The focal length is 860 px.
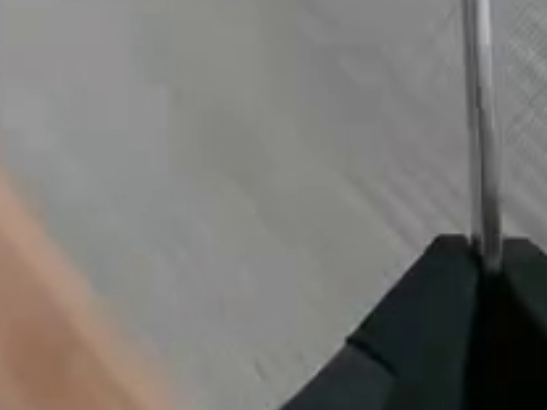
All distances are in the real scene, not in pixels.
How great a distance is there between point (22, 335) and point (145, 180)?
0.067 m

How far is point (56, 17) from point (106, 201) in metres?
0.053

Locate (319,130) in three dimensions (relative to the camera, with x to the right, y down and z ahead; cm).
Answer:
(1.1, -1.7, 19.7)

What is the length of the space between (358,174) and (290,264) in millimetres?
29

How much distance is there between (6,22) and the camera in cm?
25.8

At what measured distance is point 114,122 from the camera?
0.236m

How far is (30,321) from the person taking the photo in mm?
262

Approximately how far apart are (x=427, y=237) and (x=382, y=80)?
3.6 cm

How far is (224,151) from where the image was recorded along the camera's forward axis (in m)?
0.214

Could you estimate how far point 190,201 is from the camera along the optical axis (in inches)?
8.75

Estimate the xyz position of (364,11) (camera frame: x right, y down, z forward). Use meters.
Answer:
(0.020, -0.043, 0.187)

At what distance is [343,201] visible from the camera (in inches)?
7.68

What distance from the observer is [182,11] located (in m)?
0.219

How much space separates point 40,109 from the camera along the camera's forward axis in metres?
0.253

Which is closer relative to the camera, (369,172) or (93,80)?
(369,172)

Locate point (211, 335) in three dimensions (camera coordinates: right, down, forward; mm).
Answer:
(-14, 32, 222)

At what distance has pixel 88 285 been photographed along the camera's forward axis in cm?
24.7

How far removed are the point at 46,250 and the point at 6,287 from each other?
0.020 m

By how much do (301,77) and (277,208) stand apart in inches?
1.25
